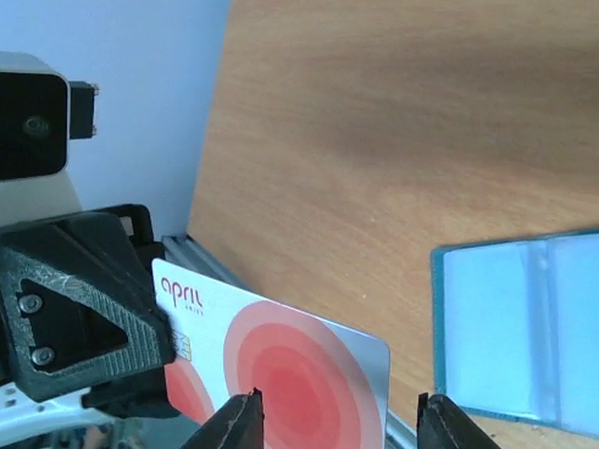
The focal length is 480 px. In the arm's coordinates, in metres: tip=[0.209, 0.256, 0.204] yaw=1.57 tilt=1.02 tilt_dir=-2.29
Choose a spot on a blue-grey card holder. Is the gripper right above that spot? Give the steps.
Blue-grey card holder: at (593, 333)
Where the gripper would land: (385, 410)
Gap right in the picture ≈ -0.027 m (as if seen from straight overhead; perspective puts the point's pixel right of the landing spot)
Gap up in the picture ≈ 0.013 m
Picture right, in the arm's axes = (cos(yaw), sin(yaw)) = (cos(1.57), sin(1.57)) = (0.001, 1.000)
Picture up, in the arm's axes = (-sin(yaw), cos(yaw)) = (-1.000, 0.001)
Move = gap right × picture right + gap up × picture up = -0.027 × (0.001, 1.000) + 0.013 × (-1.000, 0.001) = (-0.013, -0.027) m
New position = tip + move = (0.209, 0.256) + (-0.013, -0.027) = (0.196, 0.229) m
Distance to move = √((-0.013)² + (-0.027)²) = 0.030 m
Lined up (within 0.02 m)? 0.030 ≥ 0.02, so no
